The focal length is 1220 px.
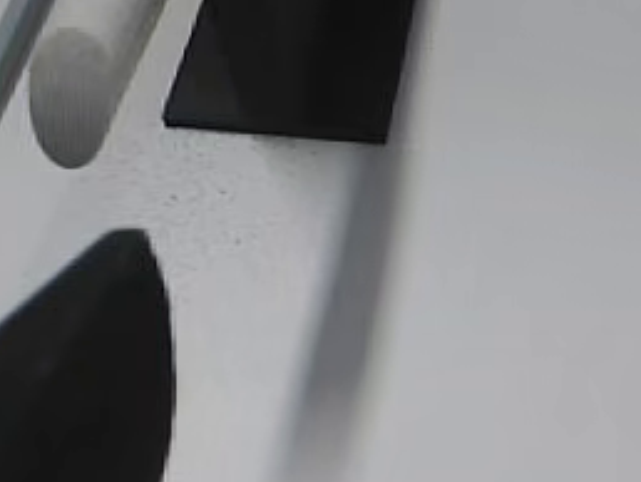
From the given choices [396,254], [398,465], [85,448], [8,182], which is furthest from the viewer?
[8,182]

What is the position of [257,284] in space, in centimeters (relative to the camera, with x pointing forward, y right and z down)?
(39.3, -1.9, 1.3)

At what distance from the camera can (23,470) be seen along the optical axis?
0.305 feet

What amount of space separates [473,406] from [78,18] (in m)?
0.169

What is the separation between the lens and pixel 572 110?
0.409 meters

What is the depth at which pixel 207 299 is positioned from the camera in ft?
1.289

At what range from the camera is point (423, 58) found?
42.9 cm

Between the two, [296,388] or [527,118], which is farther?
[527,118]

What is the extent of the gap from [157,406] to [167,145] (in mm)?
310

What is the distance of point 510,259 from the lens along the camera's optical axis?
38.5cm

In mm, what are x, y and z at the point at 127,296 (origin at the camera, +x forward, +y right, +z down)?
(111, -16, 5)

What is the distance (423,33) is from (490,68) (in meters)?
0.029

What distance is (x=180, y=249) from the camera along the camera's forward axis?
403 millimetres

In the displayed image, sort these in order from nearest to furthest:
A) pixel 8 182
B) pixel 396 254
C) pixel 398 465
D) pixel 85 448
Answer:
1. pixel 85 448
2. pixel 398 465
3. pixel 396 254
4. pixel 8 182

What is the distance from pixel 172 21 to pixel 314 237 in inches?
4.33

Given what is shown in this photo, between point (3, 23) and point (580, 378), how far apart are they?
0.241m

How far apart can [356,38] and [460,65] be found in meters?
0.039

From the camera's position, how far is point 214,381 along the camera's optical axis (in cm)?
37.9

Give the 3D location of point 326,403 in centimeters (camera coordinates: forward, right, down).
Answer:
(37.1, 0.2, 4.7)

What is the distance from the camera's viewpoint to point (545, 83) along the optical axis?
0.417 meters

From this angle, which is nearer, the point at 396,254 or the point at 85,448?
the point at 85,448

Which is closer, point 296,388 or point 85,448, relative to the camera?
point 85,448

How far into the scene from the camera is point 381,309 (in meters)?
0.383
